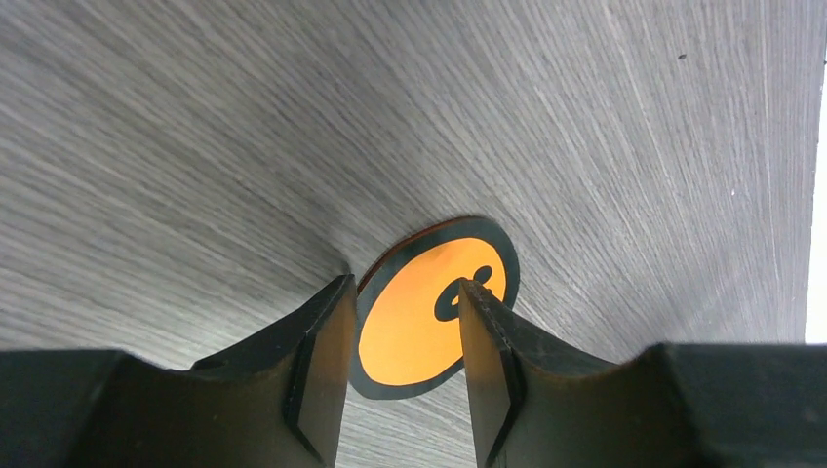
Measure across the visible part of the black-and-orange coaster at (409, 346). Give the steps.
True size: about 8.9 cm
Opposite edges: (356, 389), (495, 223)
Apparent size = sqrt((495 - 356)^2 + (389 - 223)^2) = 217 px
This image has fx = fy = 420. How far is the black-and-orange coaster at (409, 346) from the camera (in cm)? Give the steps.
Depth = focal length * true size / apparent size = 420 * 8.9 / 217 = 17.2 cm
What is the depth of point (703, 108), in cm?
19.8
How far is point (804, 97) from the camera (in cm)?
23.4
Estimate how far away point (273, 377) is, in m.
0.063
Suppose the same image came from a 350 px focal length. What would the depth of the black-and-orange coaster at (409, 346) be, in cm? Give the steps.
Depth = focal length * true size / apparent size = 350 * 8.9 / 217 = 14.4 cm
